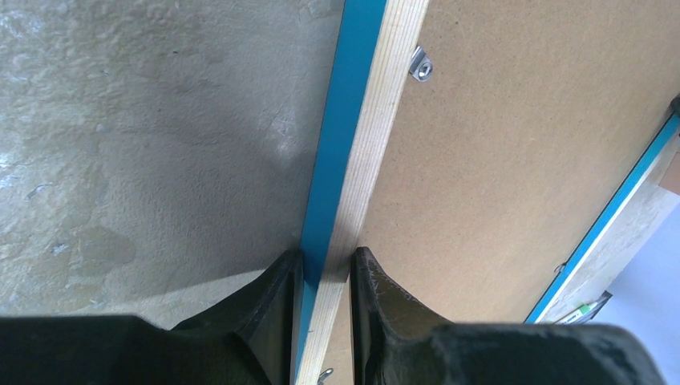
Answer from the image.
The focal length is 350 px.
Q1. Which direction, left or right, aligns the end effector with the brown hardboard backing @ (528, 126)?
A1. Right.

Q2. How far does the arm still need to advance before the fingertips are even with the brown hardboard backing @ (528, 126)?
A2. Looks like 6.9 centimeters.

